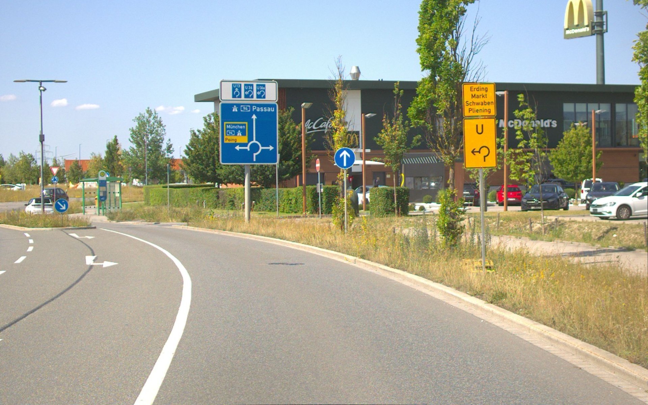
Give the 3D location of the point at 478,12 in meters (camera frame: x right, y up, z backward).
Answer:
(3.12, 3.67, -23.01)

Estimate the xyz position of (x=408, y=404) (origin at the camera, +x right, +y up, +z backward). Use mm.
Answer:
(621, -1469, -8284)

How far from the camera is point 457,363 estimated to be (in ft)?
33.6

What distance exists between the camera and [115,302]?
15869mm

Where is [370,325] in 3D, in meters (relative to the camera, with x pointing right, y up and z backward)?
(0.56, -1.46, -13.32)

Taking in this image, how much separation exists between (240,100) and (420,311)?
34.7 metres

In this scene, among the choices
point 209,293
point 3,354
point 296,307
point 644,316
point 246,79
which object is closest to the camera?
point 3,354

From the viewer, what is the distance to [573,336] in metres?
11.5

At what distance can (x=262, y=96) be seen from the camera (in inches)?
1926

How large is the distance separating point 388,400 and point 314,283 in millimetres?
10829

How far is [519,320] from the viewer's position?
13.1 meters

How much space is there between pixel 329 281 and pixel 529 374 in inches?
400

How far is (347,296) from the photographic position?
16971 mm

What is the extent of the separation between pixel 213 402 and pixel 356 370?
6.29 feet

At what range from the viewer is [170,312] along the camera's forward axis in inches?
569

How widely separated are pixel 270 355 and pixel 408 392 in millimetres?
2175

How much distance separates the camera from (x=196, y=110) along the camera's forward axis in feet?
159

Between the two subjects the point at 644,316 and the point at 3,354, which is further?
the point at 644,316

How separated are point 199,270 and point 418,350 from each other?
11.4 m

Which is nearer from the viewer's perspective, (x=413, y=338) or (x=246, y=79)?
(x=413, y=338)

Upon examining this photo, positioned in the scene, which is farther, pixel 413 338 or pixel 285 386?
pixel 413 338

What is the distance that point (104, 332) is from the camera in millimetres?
12421

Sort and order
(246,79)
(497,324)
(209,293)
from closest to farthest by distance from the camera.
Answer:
1. (497,324)
2. (209,293)
3. (246,79)
